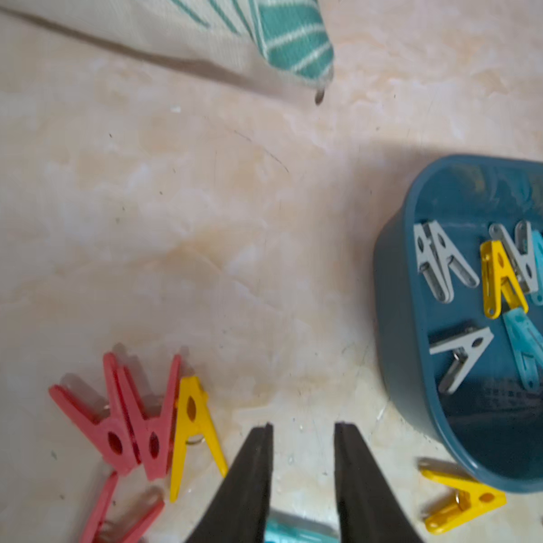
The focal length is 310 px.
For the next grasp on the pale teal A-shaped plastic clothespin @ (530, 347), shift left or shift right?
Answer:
Hmm, right.
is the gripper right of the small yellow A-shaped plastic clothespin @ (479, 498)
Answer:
no
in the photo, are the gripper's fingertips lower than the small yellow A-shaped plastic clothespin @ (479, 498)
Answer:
No.
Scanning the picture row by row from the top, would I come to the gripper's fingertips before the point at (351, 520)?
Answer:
Yes.
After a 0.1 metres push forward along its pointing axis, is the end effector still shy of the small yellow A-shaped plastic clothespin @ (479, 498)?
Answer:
no
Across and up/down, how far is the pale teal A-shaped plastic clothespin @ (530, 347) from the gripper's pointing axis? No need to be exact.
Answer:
In the tool frame, pointing the fingers straight at the pale teal A-shaped plastic clothespin @ (530, 347) calls for a shift of 0.16 metres right and 0.06 metres down.
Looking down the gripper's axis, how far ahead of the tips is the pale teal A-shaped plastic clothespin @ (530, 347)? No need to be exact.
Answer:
About 0.11 metres, forward only.
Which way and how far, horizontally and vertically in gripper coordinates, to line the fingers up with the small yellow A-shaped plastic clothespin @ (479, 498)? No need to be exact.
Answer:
The gripper should go 0.11 metres right and 0.12 metres down.
